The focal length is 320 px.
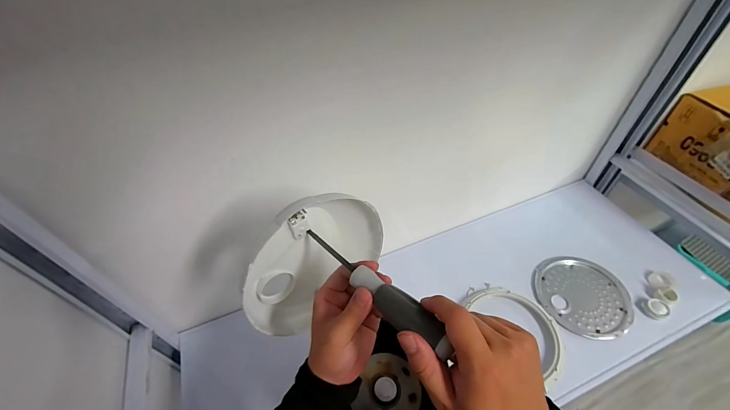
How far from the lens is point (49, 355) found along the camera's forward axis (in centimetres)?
40.4

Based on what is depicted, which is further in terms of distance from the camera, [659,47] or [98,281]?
[659,47]

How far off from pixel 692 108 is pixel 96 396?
138.3cm

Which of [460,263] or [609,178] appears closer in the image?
[460,263]

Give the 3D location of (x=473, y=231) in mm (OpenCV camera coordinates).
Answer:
(270, 66, 803)

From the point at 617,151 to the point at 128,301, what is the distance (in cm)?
116.0

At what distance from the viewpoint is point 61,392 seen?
400 mm

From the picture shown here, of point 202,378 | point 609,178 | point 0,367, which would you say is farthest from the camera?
point 609,178

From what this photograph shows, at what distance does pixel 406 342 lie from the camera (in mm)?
255

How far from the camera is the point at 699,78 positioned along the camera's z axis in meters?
1.17

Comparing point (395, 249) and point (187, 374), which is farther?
point (395, 249)

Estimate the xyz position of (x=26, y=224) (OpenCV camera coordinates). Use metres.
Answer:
(-0.406, 0.023, 0.387)

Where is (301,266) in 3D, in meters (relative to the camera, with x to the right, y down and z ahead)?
(-0.082, 0.079, 0.420)

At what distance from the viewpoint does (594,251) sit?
791 millimetres

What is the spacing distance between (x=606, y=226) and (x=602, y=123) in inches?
10.30

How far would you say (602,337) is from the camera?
64.6 centimetres

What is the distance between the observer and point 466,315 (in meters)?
0.25

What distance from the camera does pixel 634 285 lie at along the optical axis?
71.0 cm

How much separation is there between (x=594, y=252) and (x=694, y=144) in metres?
0.42

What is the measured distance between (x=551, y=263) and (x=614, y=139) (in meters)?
0.38

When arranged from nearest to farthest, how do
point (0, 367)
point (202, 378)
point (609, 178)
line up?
point (0, 367) < point (202, 378) < point (609, 178)

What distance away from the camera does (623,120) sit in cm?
79.6

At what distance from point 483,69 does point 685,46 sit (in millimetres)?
399
